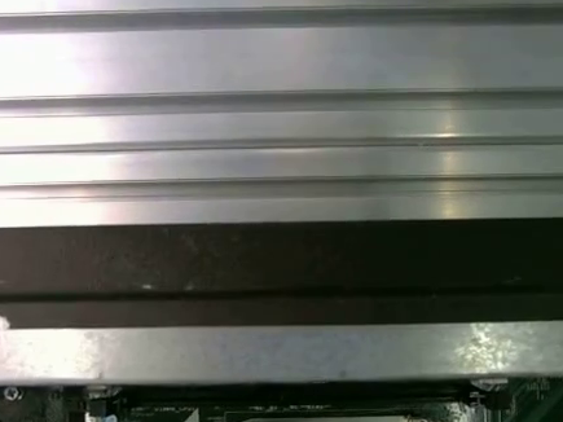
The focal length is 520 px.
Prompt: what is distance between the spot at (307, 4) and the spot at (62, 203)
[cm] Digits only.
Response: 14.6

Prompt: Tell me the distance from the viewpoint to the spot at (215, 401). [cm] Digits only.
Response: 19.6

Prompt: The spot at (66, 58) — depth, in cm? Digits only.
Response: 24.0

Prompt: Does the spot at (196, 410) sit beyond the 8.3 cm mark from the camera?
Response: yes

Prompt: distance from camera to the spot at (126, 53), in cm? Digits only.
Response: 24.1

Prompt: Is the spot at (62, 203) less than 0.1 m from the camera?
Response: no

